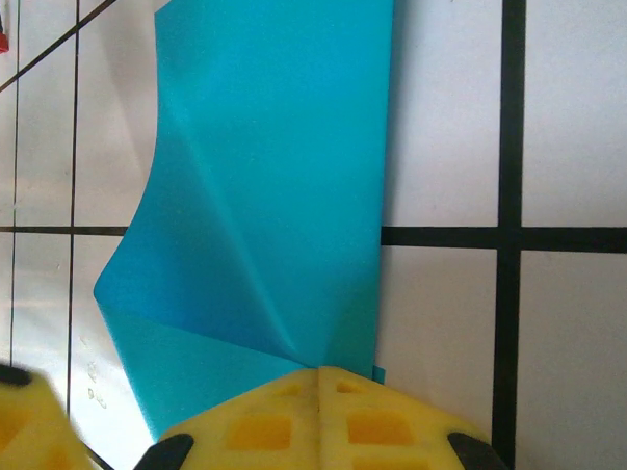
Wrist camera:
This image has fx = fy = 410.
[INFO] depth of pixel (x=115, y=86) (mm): 171
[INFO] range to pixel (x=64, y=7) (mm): 211
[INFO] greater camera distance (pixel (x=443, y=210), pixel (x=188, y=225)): pixel (x=188, y=225)
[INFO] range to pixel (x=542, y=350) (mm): 68
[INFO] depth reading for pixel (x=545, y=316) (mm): 68
